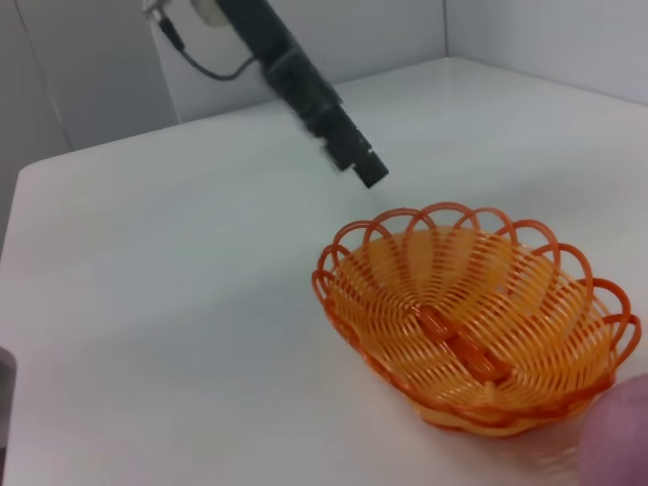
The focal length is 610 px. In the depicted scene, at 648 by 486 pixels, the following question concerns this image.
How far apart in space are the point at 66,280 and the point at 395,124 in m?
0.366

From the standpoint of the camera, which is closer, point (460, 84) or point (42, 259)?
point (42, 259)

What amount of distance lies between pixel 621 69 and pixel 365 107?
274 mm

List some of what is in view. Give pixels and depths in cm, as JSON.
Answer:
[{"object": "basket", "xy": [476, 315], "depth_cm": 32.8}, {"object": "peach", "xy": [620, 446], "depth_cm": 20.1}]

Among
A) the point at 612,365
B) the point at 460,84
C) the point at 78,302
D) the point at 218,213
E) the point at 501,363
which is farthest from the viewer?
the point at 460,84

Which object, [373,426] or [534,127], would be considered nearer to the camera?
[373,426]

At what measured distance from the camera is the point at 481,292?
0.339 m

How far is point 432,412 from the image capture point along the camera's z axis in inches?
9.86

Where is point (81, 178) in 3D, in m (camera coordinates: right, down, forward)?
(-0.269, -0.071, 0.667)

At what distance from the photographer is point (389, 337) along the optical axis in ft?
1.056

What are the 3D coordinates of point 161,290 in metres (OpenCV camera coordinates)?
(-0.116, 0.031, 0.422)

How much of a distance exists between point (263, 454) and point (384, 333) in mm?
90

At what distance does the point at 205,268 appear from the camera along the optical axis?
1.438 ft

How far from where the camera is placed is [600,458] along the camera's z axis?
0.676 feet

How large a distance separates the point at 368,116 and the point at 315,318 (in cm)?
38.6

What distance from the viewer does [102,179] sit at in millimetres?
652

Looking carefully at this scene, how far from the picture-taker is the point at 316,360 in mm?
326

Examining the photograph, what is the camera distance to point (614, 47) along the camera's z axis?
1.946 ft
